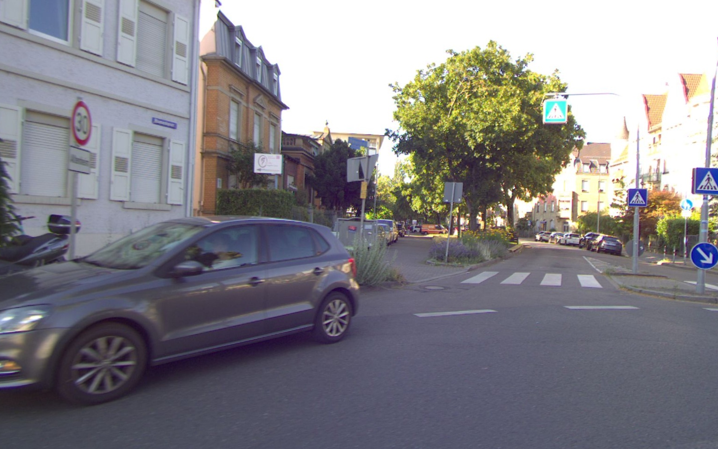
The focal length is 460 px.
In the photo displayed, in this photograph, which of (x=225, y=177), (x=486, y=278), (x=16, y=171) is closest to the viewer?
(x=16, y=171)

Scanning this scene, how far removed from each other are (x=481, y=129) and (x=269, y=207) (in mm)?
11371

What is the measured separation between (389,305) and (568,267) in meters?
12.9

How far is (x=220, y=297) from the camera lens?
4388 mm

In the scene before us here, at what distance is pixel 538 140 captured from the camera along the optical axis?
918 inches

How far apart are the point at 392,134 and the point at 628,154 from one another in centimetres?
4623

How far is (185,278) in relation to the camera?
4.26m

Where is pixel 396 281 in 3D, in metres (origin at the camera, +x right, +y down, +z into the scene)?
(0.93, 1.33, 11.02)

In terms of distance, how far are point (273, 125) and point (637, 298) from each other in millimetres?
22308

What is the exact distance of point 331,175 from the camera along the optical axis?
31473 millimetres

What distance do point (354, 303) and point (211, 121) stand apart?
662 inches

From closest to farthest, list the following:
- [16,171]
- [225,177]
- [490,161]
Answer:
1. [16,171]
2. [225,177]
3. [490,161]

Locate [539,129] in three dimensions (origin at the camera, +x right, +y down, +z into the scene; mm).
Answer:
(9615, -4860, 23674)

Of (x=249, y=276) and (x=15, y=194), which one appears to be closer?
(x=249, y=276)

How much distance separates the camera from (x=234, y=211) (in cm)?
1914

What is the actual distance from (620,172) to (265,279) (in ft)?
217

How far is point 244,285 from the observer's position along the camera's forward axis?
4.59 meters

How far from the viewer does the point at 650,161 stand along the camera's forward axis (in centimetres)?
5274

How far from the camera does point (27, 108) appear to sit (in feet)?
35.9

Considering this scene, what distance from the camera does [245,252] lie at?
524 cm

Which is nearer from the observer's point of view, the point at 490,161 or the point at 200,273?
the point at 200,273

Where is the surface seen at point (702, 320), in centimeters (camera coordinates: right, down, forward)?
(583, 157, 738)
